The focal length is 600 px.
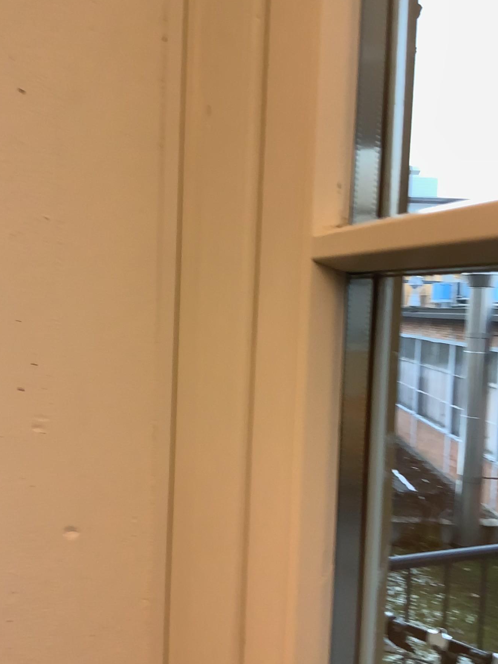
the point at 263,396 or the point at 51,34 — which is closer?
the point at 263,396

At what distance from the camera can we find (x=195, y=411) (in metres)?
0.58

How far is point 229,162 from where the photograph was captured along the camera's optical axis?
1.68 ft

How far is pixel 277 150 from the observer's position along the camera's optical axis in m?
0.45

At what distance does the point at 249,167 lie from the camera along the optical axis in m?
0.49

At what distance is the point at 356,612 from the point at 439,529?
0.39 metres

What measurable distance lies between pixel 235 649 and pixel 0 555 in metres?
0.24

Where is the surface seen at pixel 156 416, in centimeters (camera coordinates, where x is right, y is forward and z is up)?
(-10, 62, -9)

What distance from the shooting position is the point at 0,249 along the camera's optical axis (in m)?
0.55

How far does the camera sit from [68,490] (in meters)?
0.59

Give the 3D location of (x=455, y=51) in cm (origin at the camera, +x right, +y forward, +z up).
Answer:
(26, 76, 35)

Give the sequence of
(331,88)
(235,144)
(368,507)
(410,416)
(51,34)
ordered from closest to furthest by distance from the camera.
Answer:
(331,88) < (368,507) < (235,144) < (51,34) < (410,416)

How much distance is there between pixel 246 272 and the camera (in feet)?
1.60

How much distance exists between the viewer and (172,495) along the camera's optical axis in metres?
0.62

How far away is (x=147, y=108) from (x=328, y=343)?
0.34 m

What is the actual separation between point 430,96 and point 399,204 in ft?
1.13

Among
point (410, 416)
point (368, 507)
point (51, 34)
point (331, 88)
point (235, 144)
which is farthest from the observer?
point (410, 416)

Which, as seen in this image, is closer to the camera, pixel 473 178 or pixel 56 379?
pixel 56 379

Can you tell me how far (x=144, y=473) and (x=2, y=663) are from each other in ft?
0.72

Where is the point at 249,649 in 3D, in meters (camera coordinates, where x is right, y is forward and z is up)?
(0.00, 0.47, -0.25)

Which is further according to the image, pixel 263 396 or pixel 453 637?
pixel 453 637

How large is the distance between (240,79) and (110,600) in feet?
1.68

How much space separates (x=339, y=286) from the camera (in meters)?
0.40
